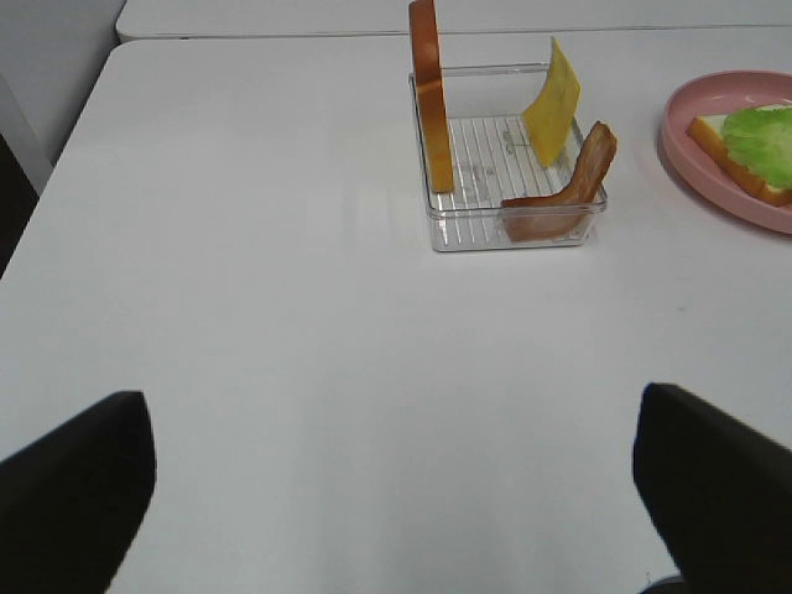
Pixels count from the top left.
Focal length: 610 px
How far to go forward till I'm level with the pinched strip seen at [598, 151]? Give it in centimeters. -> That'd be 35.8 centimeters.
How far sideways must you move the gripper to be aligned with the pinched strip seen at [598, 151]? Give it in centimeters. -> Close to 15.9 centimeters to the right.
